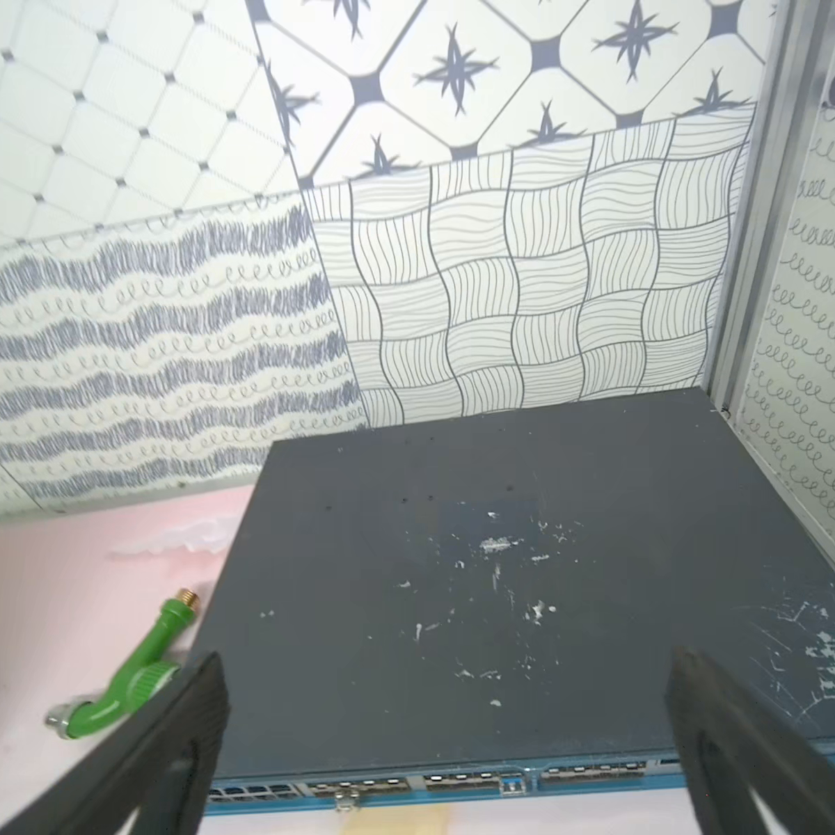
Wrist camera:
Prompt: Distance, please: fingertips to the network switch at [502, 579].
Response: 0.260 m.

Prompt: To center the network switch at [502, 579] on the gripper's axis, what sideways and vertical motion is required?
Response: Right 0.042 m and down 0.170 m.

